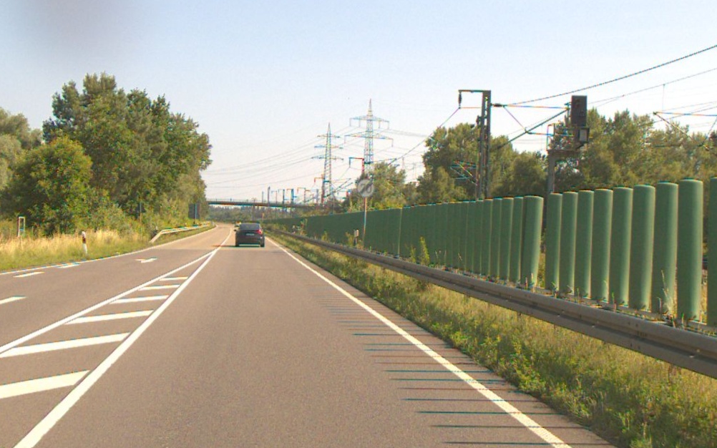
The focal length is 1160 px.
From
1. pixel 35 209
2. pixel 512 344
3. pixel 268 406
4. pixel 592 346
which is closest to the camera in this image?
pixel 268 406

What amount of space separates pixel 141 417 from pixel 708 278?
497 centimetres

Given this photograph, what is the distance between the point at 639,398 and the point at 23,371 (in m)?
5.97

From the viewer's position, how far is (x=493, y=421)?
9.22 m

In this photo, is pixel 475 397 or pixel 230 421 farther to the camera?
pixel 475 397

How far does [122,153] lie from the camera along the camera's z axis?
240 ft

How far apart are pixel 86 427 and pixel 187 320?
930cm

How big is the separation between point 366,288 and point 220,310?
7896mm

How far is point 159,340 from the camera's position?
1465cm

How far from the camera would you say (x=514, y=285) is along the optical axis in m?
16.7

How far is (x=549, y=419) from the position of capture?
30.5 ft

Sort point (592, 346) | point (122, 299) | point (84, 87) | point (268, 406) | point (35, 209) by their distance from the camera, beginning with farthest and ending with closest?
point (84, 87), point (35, 209), point (122, 299), point (592, 346), point (268, 406)

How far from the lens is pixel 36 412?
9.01 metres

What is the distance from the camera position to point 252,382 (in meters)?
10.8

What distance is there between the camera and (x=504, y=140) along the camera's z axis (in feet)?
202

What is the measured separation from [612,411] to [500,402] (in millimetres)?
1176

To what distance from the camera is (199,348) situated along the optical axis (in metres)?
13.8

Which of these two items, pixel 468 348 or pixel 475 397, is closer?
pixel 475 397

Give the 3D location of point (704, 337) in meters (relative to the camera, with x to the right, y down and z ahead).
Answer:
(2.70, 0.84, 9.25)

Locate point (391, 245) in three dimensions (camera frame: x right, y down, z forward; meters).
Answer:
(0.87, 0.55, 31.55)

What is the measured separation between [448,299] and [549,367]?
9.80m

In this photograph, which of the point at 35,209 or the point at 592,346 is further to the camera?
the point at 35,209

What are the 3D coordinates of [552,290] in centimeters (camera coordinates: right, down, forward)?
(251, 82, 1525)
